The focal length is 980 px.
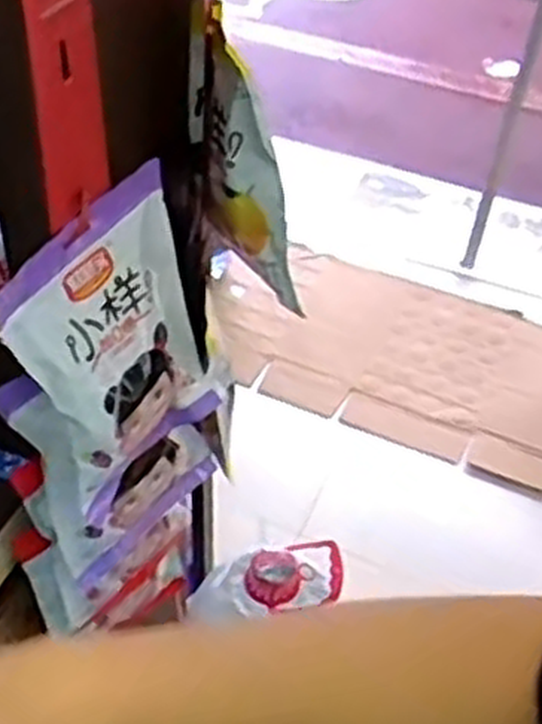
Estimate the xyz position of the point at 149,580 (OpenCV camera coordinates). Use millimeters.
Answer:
(-126, 227, 994)

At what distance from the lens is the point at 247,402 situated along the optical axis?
201.4 cm

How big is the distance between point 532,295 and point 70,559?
1.691 meters

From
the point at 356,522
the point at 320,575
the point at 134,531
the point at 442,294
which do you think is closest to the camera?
the point at 134,531

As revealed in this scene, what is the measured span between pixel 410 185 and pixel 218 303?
0.775 m

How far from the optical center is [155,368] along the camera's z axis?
2.493ft

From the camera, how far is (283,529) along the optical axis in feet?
5.957

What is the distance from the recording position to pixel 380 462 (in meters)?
1.934

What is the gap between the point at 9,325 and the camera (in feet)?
2.093

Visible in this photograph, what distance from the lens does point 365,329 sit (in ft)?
7.233

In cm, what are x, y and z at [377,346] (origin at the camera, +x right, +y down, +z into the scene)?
(23.2, -3.2, 218.2)

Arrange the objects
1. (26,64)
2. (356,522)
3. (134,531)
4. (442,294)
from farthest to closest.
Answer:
(442,294) → (356,522) → (134,531) → (26,64)

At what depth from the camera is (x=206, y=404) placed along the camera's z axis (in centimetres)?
83.6

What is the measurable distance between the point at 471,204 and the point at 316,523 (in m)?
1.049

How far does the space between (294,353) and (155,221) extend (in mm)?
1364

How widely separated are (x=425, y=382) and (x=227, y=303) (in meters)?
0.459

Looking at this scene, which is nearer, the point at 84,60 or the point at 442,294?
the point at 84,60

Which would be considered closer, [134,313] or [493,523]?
[134,313]

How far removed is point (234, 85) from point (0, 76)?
0.174 meters

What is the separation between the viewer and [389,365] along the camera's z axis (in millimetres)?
2153

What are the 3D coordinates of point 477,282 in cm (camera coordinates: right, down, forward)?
(47.7, -18.2, 234.0)

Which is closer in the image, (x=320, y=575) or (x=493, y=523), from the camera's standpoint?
(x=320, y=575)

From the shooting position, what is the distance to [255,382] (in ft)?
6.780
